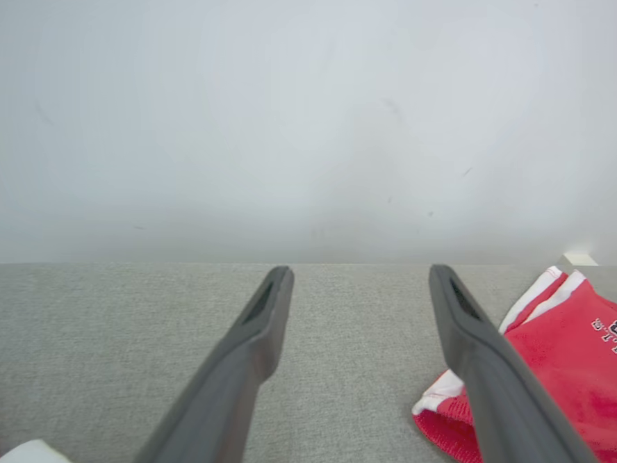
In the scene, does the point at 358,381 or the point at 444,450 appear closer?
the point at 444,450

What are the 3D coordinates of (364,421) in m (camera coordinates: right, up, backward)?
(0.037, -0.125, -0.213)

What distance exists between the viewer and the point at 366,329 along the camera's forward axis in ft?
0.904

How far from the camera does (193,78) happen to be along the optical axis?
421 millimetres

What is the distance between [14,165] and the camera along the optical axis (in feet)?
1.505

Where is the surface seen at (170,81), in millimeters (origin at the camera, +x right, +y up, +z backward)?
(-157, 172, -420)

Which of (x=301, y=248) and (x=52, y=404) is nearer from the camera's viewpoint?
(x=52, y=404)

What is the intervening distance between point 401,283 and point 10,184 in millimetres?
506

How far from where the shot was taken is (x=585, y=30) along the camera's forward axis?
429mm

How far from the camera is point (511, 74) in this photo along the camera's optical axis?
45.8 centimetres

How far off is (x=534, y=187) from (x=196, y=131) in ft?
1.916

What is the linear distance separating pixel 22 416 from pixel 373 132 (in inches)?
18.01

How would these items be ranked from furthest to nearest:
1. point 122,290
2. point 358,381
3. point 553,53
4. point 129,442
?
point 553,53
point 122,290
point 358,381
point 129,442

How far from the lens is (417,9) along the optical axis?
399 millimetres

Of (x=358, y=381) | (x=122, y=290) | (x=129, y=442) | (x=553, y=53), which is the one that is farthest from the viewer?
(x=553, y=53)

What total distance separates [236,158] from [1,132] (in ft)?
0.871

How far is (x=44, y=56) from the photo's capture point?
0.390 m

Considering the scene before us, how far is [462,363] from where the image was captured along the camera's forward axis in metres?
0.073

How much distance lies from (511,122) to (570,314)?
13.48 inches

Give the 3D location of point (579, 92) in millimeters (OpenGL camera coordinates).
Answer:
(426, 222, -485)

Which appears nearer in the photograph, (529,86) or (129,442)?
(129,442)

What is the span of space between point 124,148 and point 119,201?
83 millimetres

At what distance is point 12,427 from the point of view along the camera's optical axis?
0.628 ft
